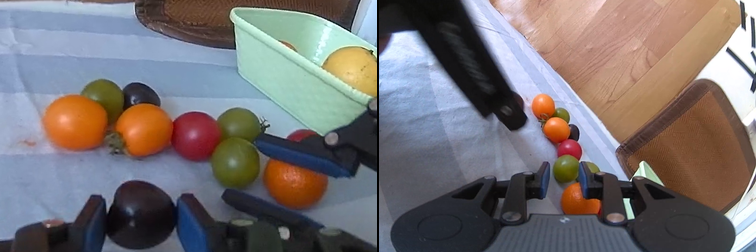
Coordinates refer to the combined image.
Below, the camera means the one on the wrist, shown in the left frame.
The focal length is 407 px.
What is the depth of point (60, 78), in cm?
29.1
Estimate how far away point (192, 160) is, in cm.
23.8
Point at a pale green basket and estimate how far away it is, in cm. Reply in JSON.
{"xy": [279, 63], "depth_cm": 31.4}
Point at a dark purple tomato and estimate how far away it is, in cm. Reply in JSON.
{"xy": [140, 224], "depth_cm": 14.3}
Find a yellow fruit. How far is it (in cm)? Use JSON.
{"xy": [353, 69], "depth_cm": 32.3}
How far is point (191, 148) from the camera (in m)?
0.232
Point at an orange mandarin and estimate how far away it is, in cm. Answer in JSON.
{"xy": [295, 188], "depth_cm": 21.1}
